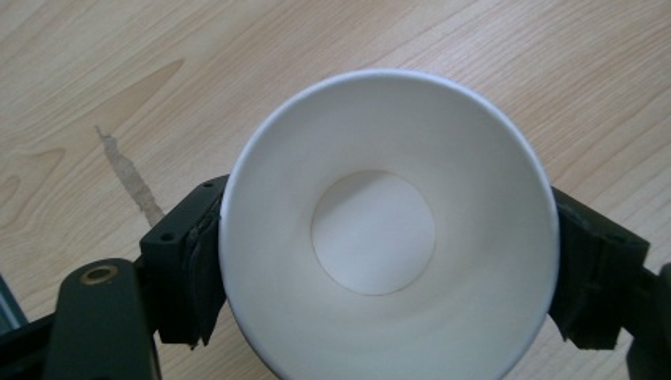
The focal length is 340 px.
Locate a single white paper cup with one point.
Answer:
[388, 230]

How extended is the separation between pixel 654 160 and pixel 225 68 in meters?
0.199

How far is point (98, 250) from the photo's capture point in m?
0.157

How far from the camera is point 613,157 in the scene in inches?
5.96

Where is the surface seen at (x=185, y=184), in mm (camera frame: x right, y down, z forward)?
(-69, -3, 159)

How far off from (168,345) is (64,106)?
0.125m

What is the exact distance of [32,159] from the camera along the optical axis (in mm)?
164

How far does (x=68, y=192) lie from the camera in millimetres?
161

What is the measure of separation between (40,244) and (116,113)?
0.070m

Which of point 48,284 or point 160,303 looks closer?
point 160,303

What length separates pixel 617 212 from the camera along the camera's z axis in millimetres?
148

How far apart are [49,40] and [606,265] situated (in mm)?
238

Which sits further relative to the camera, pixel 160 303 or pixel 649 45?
pixel 649 45

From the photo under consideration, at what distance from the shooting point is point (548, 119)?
155 mm

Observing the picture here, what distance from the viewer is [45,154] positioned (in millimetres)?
164

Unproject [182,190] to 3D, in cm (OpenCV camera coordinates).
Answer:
(-7.1, 0.0, 15.8)

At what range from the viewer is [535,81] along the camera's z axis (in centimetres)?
15.7
